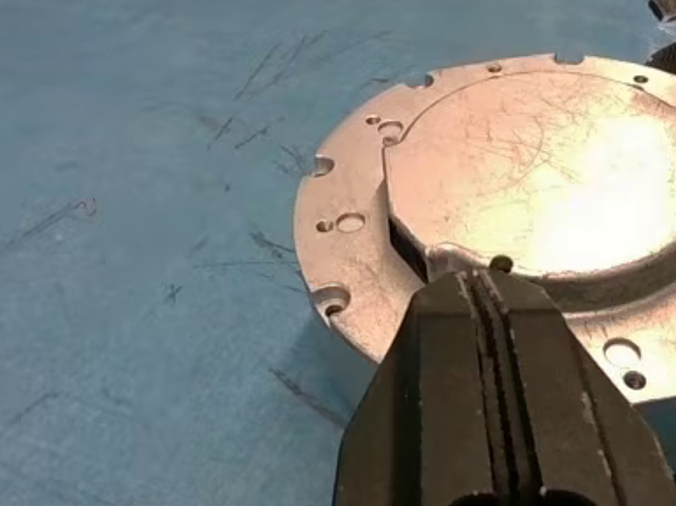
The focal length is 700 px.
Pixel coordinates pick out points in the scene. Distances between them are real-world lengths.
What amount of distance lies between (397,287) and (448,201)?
17mm

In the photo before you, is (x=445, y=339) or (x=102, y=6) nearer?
(x=445, y=339)

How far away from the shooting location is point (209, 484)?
0.412 feet

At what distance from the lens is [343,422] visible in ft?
0.433

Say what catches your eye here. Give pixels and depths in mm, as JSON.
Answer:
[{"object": "lid", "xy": [555, 171], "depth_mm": 118}]

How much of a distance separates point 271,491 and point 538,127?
3.22 inches

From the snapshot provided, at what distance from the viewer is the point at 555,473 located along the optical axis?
0.195ft

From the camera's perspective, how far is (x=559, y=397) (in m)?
0.067

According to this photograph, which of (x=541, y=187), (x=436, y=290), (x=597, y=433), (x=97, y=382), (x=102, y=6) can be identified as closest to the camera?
(x=597, y=433)

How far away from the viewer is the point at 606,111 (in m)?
0.128

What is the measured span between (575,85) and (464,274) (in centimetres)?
5.8

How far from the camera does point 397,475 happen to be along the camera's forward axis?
0.207 ft

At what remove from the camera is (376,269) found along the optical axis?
11.8cm

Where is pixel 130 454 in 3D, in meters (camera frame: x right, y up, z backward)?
(-0.037, -0.037, -0.132)

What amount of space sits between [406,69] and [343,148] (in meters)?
0.112

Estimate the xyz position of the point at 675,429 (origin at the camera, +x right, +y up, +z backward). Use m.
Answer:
(0.050, -0.026, -0.098)

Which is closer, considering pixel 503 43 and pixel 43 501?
pixel 43 501

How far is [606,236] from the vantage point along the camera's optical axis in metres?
0.107
